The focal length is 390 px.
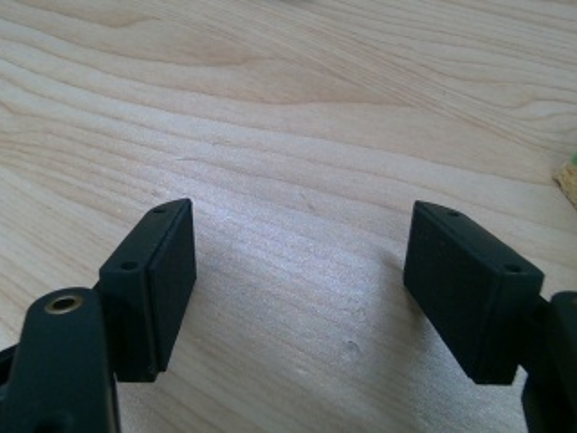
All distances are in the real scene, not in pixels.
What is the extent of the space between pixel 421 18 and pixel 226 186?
11.4cm

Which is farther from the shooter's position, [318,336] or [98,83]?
[98,83]

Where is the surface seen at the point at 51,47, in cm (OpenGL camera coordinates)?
(-9.3, 6.6, -14.8)

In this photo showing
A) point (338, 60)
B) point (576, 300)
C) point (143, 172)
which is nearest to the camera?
point (576, 300)

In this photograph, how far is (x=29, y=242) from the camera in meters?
0.108

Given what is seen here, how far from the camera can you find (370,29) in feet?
0.525

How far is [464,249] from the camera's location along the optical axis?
0.074 metres

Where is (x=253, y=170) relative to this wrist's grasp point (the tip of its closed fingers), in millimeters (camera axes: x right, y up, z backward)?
(-15, 21, -11)

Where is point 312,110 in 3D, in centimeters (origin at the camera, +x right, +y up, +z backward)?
(0.8, 3.7, -13.7)

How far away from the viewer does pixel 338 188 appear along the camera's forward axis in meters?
0.121

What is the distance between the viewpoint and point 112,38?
15.1cm

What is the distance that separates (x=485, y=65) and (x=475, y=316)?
118 millimetres

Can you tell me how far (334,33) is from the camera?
0.518ft

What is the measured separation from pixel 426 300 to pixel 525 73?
0.362 feet

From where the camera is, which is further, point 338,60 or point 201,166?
point 338,60

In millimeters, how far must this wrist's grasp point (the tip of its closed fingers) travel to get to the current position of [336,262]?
12

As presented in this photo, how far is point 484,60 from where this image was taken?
15.4cm

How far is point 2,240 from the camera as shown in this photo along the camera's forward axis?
108 mm

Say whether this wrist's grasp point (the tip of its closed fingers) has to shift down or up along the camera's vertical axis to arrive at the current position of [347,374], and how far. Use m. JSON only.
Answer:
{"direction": "down", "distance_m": 0.032}

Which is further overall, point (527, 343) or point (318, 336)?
point (318, 336)

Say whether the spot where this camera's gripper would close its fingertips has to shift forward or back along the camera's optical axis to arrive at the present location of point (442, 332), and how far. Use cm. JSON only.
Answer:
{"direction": "back", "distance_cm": 3.2}

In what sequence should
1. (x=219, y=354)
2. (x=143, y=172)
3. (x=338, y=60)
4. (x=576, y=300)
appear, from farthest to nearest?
(x=338, y=60), (x=143, y=172), (x=219, y=354), (x=576, y=300)

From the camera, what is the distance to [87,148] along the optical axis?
0.125 m

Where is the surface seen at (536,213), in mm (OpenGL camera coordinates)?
(74, 1, -120)

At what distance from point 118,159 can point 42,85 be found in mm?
48

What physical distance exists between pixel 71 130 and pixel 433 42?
0.140m

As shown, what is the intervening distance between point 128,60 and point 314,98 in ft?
0.237
